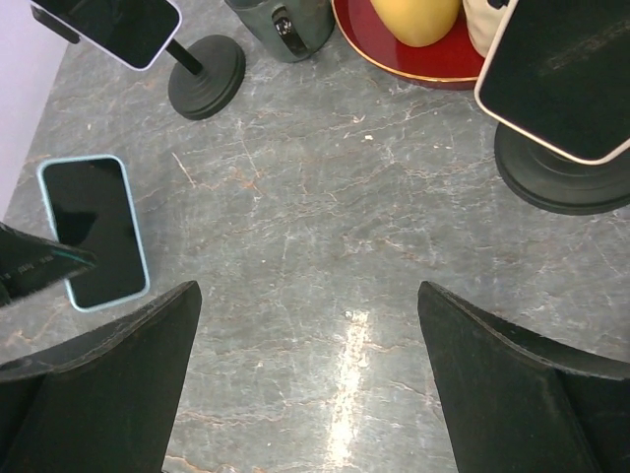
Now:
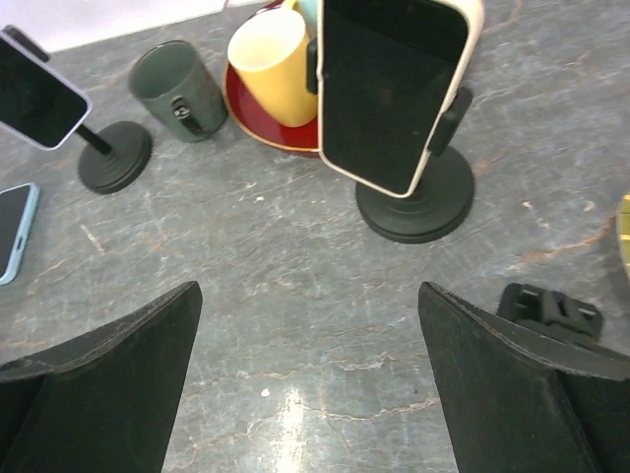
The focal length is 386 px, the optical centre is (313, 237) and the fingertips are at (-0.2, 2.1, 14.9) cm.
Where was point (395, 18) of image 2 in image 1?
out of view
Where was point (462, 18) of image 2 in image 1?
out of view
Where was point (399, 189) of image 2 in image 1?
[589, 154]
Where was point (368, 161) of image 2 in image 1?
[552, 112]
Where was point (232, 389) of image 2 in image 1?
[326, 353]
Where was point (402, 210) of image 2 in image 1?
[560, 170]
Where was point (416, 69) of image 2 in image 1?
out of view
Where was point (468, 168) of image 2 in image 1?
out of view
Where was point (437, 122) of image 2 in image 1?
out of view
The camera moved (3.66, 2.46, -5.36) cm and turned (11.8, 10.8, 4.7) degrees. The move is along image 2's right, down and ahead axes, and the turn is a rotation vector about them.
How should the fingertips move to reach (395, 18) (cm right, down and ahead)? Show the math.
Same point in image 1: out of view, so can't triangulate
Depth ≈ 16.7 cm
Right of the camera = (x - centre x) * depth / focal length = (395 - 313) * 16.7 / 386 = 3.5 cm
Down from the camera = (y - centre y) * depth / focal length = (18 - 237) * 16.7 / 386 = -9.5 cm
From the fingertips = (right, down, depth) - fingertips = (3.5, -9.5, 16.7) - (-0.2, 2.1, 14.9) = (3.7, -11.6, 1.8) cm
Is that point where the fingertips would close? no
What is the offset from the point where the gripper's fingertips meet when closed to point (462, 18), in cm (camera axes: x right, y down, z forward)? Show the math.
Same point in image 1: out of view, so can't triangulate
Depth ≈ 15.3 cm
Right of the camera ≈ 6.0 cm
Down from the camera ≈ -8.8 cm
From the fingertips = (right, down, depth) - fingertips = (6.0, -8.8, 15.3) - (-0.2, 2.1, 14.9) = (6.2, -10.9, 0.4) cm
Is that point where the fingertips would close? no
